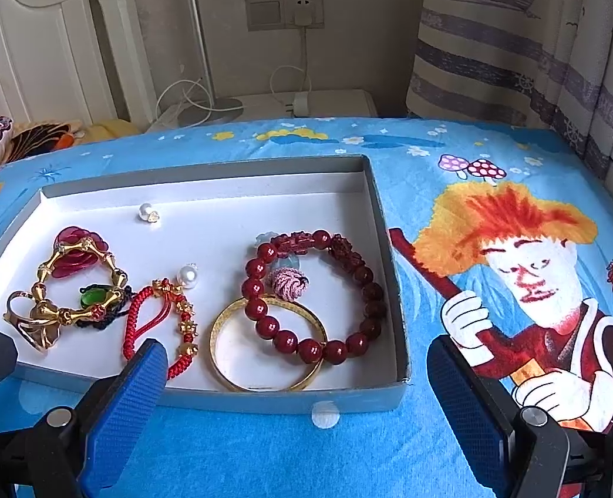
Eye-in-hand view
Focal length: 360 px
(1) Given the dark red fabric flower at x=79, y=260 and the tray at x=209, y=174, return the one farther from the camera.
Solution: tray
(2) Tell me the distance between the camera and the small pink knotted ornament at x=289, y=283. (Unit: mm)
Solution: 190
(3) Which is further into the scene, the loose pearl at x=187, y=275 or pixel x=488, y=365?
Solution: loose pearl at x=187, y=275
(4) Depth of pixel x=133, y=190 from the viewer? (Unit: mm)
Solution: 271
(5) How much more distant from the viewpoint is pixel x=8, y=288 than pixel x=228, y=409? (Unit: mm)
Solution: 66
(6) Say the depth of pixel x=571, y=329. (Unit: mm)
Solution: 173
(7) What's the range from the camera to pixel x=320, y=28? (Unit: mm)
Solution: 720
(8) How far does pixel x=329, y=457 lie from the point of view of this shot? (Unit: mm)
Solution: 142
